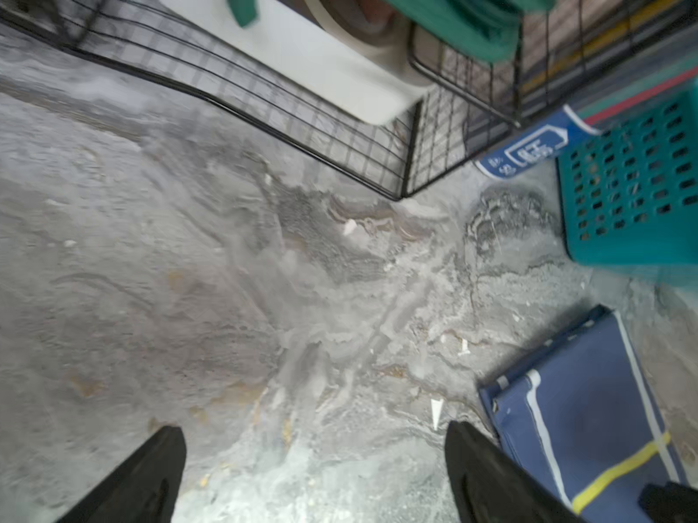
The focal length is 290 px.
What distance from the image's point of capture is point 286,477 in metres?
0.158

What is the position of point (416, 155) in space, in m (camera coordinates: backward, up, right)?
(-0.237, 0.077, 0.051)

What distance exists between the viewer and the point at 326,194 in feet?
0.653

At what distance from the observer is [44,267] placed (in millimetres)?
127

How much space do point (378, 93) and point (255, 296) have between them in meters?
0.132

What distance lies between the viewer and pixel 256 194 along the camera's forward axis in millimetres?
178

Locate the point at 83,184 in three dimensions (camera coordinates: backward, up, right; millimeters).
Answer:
(-140, 38, -141)

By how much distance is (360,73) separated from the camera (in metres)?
0.165

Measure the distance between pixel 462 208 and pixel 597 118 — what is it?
8.9 centimetres

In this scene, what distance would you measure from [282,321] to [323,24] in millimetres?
148

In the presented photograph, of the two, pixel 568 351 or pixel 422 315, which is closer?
pixel 422 315

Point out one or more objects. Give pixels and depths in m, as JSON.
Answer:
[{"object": "pillowcase", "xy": [583, 426], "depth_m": 0.252}, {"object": "teal basket", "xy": [646, 181], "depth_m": 0.234}]

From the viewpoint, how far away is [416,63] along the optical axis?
127 millimetres

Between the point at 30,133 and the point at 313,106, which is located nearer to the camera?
the point at 30,133

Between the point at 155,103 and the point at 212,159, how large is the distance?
0.044 meters

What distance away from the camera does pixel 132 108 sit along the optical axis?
0.513 ft

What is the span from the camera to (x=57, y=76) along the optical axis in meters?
0.143

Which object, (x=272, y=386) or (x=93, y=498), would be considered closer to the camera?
(x=93, y=498)
